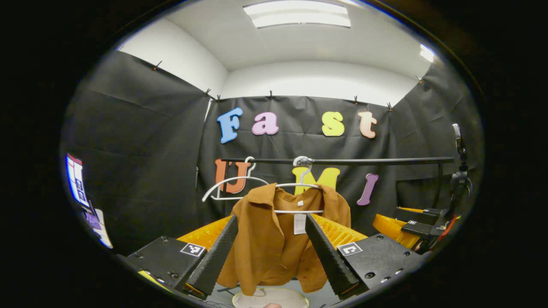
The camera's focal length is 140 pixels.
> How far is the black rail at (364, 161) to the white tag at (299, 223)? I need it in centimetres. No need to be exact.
26cm
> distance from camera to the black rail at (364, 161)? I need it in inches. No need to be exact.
11in
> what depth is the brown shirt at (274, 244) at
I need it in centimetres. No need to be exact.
31cm
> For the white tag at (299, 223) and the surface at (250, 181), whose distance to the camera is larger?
the surface at (250, 181)
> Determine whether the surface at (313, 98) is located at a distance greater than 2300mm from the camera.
no
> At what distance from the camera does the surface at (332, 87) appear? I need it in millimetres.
1418mm
